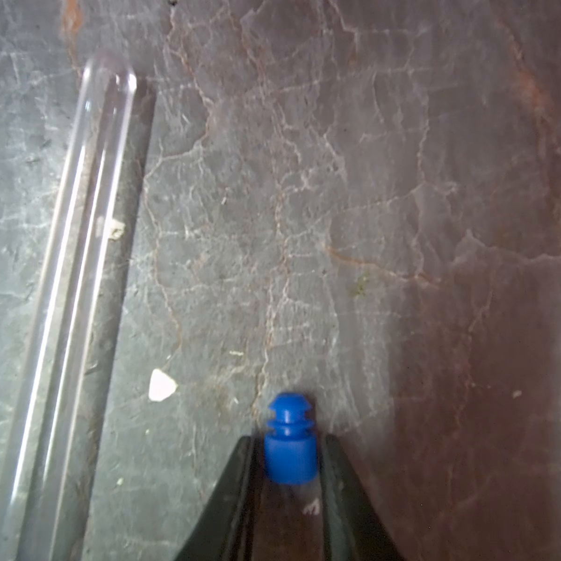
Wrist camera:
- From the camera's view, which of the two is not the leftmost: the blue stopper or the test tube?
- The blue stopper.
- To switch this shot from landscape to portrait, suppose you rotate it a quarter turn to the right, clockwise. Would the test tube then sit above or below the blue stopper?
- Above.
- A scan reads the image's pixels row by row starting from the top. Which does it reach first, the blue stopper or the test tube?
- The blue stopper.
